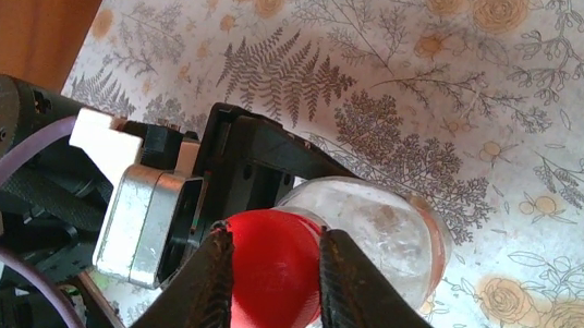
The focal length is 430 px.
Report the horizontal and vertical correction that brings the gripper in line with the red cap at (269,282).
Left 0.1 inches, down 0.3 inches
